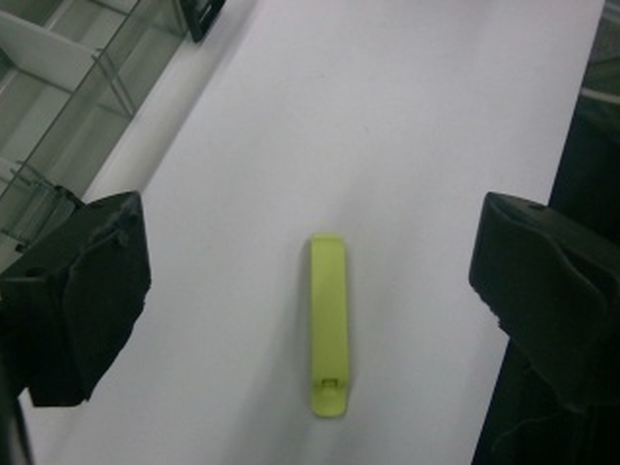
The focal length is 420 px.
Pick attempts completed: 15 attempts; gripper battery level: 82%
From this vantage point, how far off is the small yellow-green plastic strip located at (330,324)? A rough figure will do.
Close to 0.15 meters.

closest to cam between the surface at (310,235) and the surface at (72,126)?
The surface at (72,126), I think.

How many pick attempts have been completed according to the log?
The log states that 15 pick attempts have been completed.

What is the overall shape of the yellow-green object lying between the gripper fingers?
Long and narrow

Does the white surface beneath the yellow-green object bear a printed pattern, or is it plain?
The white surface is plain, with no printed pattern.

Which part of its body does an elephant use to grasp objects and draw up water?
An elephant uses its trunk to grasp objects and draw up water.

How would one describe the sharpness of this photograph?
The photograph is somewhat soft and lacks crisp detail.

